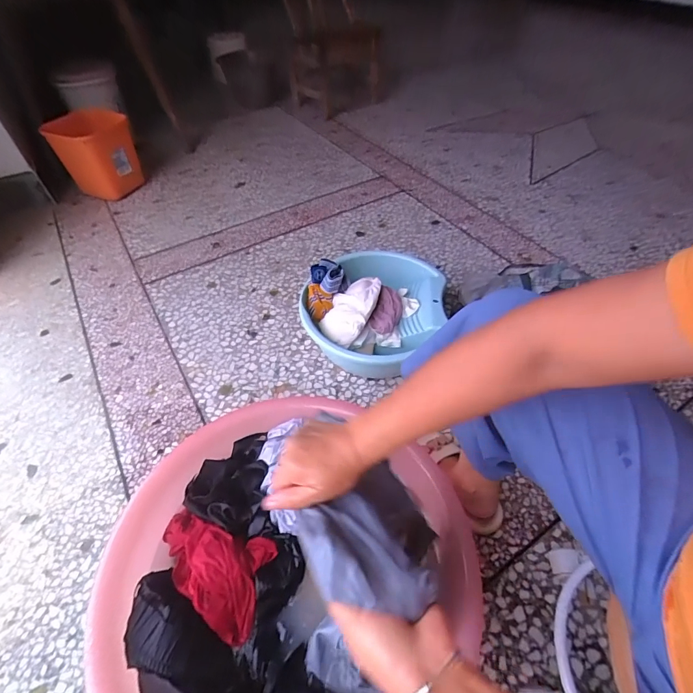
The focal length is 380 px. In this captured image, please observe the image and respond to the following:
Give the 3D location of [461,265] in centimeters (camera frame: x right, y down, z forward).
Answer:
(34.7, -24.5, 115.2)

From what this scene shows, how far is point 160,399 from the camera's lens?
34.35 inches

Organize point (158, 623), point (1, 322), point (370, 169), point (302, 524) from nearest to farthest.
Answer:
point (302, 524)
point (158, 623)
point (1, 322)
point (370, 169)

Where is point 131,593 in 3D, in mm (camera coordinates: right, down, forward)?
(-293, 337, 519)

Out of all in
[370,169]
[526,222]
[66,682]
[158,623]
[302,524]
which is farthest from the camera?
[370,169]

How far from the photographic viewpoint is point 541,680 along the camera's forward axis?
1.816ft

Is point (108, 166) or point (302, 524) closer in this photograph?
point (302, 524)

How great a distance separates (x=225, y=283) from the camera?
1130 millimetres

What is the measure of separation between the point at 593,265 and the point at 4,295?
1761mm

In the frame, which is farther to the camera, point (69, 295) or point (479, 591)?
point (69, 295)

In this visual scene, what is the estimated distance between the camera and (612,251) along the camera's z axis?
120.5 centimetres

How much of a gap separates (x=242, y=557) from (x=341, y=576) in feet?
0.959

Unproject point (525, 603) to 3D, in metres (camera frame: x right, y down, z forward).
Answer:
(0.291, 0.417, 0.617)

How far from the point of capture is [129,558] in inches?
21.49

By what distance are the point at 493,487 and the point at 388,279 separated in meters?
0.571

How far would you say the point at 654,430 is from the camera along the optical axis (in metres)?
0.377

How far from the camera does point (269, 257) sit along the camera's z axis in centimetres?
120.4

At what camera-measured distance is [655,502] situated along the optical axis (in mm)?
376

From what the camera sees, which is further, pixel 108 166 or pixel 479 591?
pixel 108 166

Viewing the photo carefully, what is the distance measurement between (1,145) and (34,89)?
393 mm

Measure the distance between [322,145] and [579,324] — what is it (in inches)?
63.89

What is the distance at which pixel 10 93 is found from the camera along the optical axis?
1.464 m

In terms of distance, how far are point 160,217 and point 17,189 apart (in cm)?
50.0
